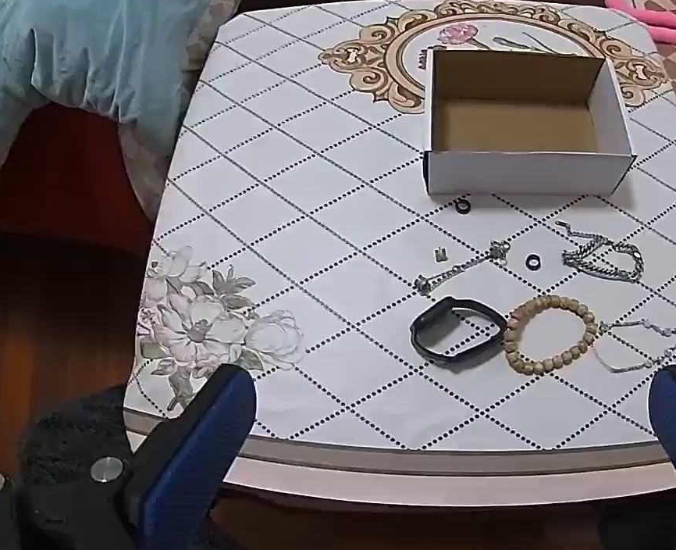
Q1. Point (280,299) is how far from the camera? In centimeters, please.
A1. 42cm

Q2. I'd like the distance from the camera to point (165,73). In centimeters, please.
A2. 48cm

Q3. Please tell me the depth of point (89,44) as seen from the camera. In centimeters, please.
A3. 43cm

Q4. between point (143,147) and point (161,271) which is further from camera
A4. Point (143,147)

